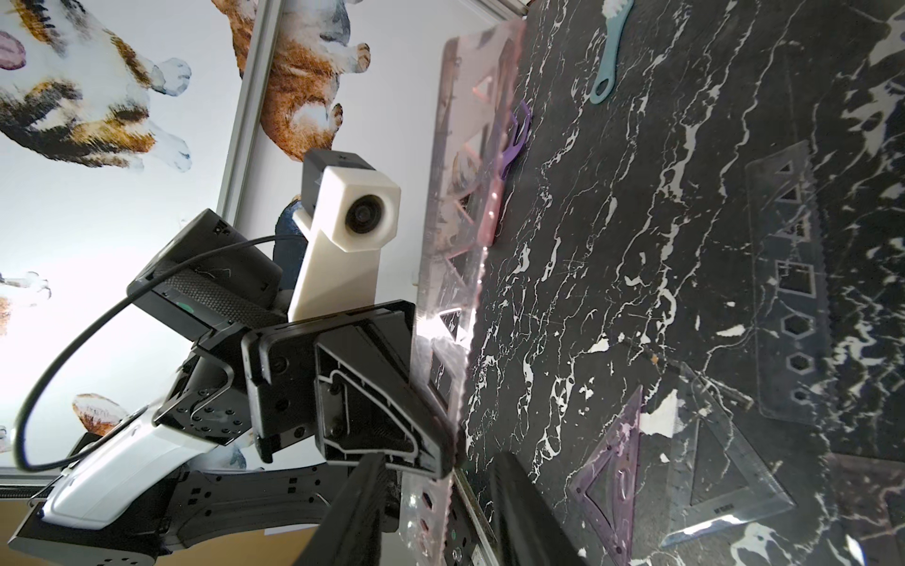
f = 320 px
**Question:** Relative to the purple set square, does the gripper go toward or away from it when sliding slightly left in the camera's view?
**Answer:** away from

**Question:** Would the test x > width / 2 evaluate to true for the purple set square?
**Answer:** yes

